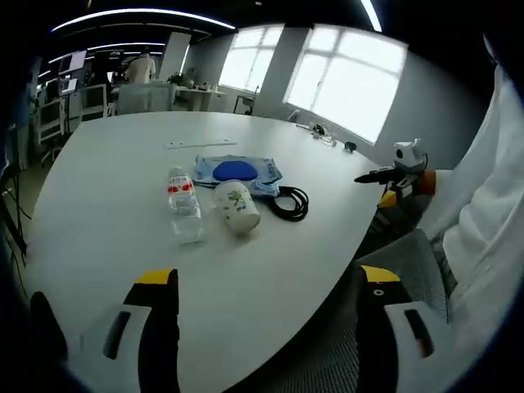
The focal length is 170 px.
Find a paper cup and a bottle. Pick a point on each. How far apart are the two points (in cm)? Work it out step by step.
Paper cup: at (232, 196), depth ≈ 29.1 cm
Bottle: at (184, 205), depth ≈ 24.7 cm
Difference across the image ≈ 7.0 cm
Depth difference = 29.1 - 24.7 = 4.4 cm
Total distance = √(difference across the image² + depth difference²) = √(7.0² + 4.4²) = 8.3 cm
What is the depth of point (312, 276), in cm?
26.7
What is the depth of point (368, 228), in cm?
46.2
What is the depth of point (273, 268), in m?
0.260
